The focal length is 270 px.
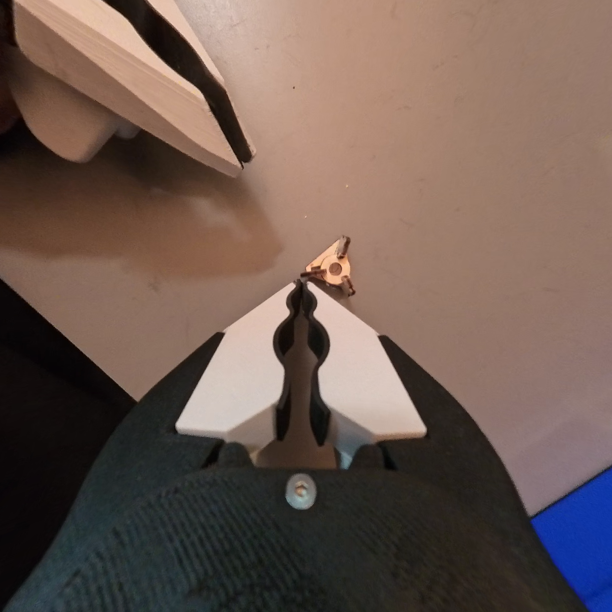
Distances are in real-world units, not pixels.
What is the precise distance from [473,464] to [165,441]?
0.226ft

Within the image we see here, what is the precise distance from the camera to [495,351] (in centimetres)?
18.9

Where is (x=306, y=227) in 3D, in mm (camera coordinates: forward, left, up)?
(161, 0, 47)

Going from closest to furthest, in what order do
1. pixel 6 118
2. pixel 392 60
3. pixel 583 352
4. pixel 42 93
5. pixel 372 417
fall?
pixel 372 417 → pixel 42 93 → pixel 6 118 → pixel 392 60 → pixel 583 352

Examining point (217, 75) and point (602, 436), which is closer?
point (217, 75)

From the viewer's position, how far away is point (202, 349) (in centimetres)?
8.7

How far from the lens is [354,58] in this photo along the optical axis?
5.66 inches

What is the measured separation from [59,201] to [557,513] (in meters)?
0.407

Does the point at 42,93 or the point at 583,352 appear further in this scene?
the point at 583,352

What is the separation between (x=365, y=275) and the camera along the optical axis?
0.170 meters

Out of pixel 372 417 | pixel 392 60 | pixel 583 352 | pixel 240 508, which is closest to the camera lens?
pixel 240 508

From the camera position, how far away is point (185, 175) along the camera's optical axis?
14.8 centimetres

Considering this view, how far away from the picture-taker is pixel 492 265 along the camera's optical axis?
175 mm

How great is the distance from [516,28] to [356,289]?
0.542 feet

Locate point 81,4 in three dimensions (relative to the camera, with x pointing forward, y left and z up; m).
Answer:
(0.070, 0.059, 0.079)

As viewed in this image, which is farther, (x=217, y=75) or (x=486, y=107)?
(x=486, y=107)

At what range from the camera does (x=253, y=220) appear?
157 mm

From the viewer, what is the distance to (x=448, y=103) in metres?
0.153

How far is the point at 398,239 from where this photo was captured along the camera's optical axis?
16.7 cm

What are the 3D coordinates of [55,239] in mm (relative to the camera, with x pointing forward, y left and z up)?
(149, 142, 38)

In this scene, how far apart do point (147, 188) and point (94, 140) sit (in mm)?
52

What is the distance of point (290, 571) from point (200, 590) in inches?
0.52

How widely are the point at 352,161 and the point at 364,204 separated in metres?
0.025
